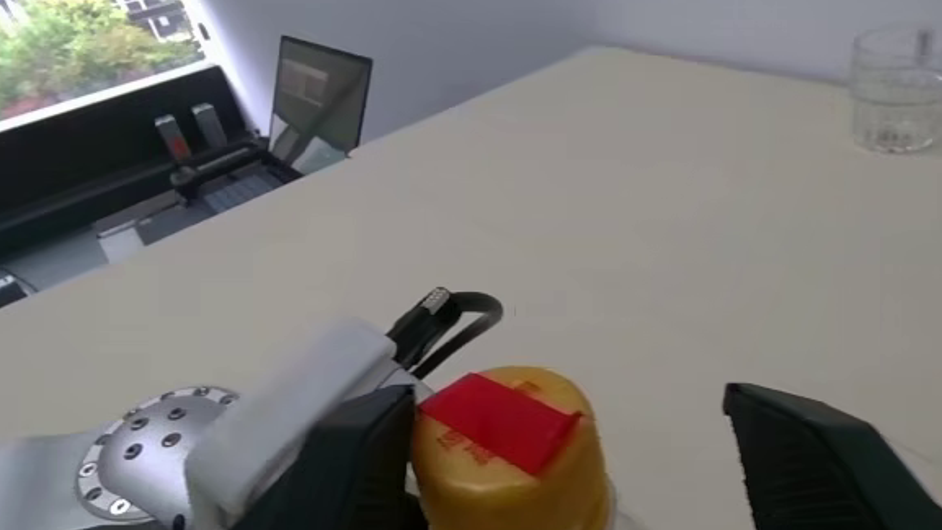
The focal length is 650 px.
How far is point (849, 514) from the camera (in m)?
0.069
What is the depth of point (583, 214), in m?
0.518
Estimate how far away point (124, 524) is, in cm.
20.2
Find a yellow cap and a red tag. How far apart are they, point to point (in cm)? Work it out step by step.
Yellow cap: pixel (519, 522), depth: about 8.4 cm
Red tag: pixel (511, 424), depth: about 9.0 cm
Difference across the image: about 1.2 cm
Depth difference = 9.0 - 8.4 = 0.6 cm
Straight-line distance = sqrt(difference across the image^2 + depth difference^2) = sqrt(1.2^2 + 0.6^2) = 1.3 cm
